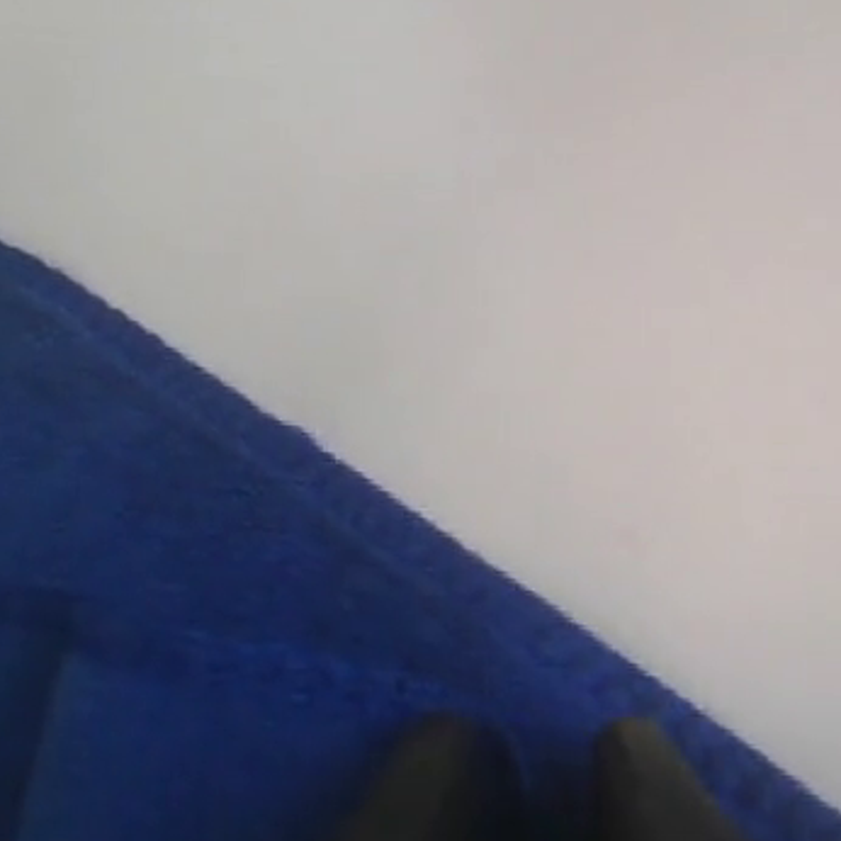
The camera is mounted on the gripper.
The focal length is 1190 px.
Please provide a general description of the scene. A piece of blue fabric covers the lower left of the view, with its edge running diagonally across a plain, pale surface. Two dark, blurry gripper fingertips are visible at the bottom of the image.
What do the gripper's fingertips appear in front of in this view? The gripper's fingertips appear in front of the blue fabric.
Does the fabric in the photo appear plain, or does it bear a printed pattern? The fabric appears plain, with no printed pattern visible, although it has a slightly raised band along its edge.
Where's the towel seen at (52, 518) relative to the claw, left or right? Hmm, left.
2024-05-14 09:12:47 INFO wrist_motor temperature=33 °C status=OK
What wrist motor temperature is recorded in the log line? The recorded wrist motor temperature is 33 °C.
